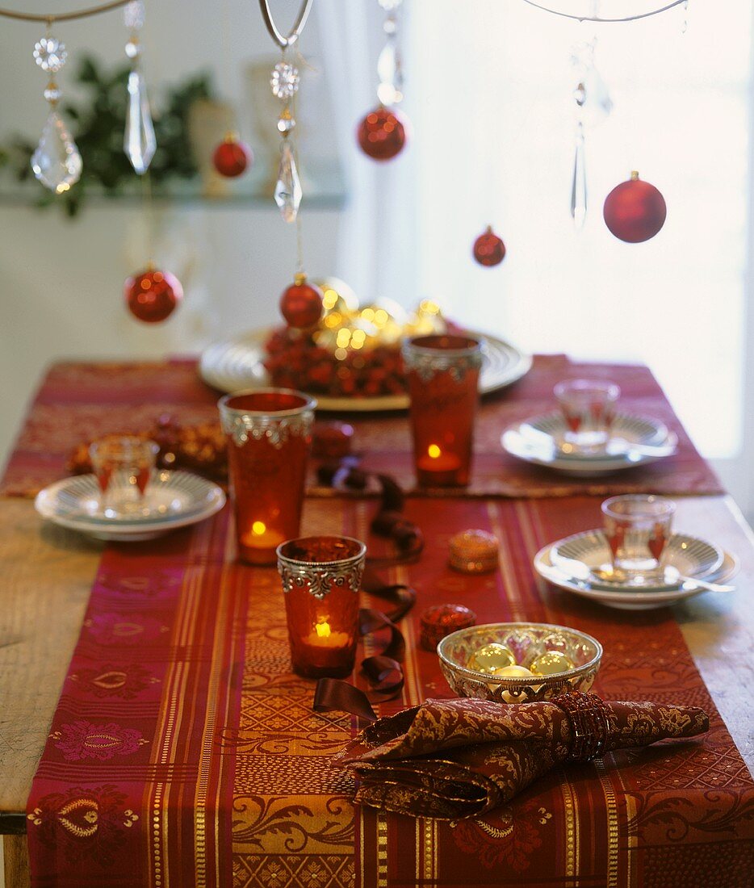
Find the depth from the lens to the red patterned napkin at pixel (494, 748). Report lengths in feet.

4.2

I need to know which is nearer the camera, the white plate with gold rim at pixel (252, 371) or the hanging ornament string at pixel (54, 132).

hanging ornament string

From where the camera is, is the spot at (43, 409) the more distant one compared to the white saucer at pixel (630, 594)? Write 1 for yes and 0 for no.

1

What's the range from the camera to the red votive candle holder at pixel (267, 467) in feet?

5.4

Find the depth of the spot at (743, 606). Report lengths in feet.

5.1

